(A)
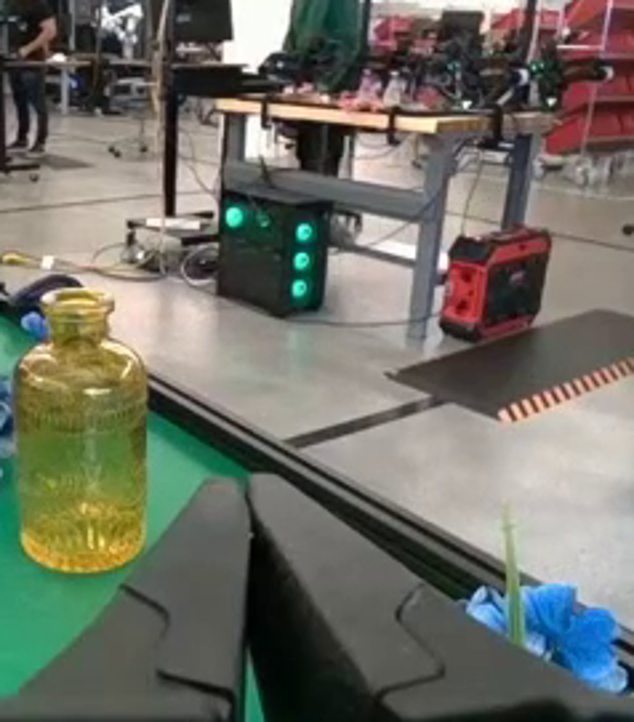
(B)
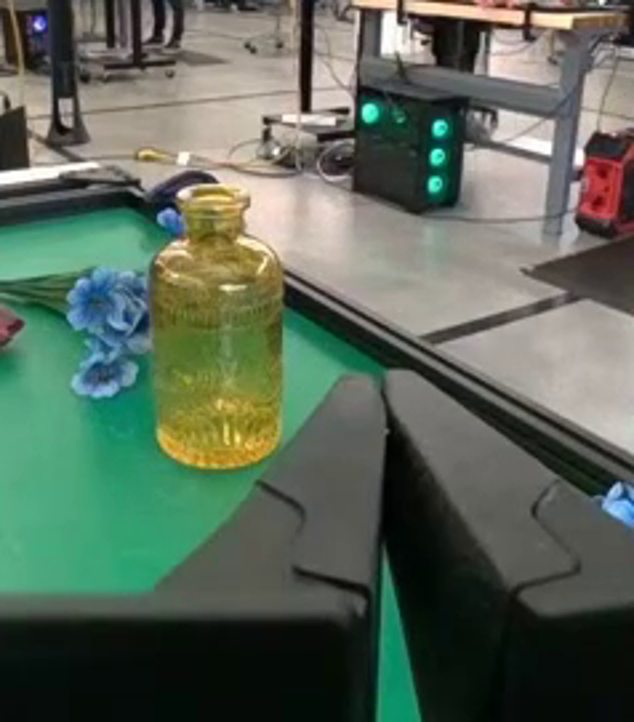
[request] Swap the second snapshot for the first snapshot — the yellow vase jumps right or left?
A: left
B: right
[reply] A
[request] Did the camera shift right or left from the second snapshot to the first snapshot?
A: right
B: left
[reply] A
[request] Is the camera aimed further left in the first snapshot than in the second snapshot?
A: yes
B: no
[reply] B
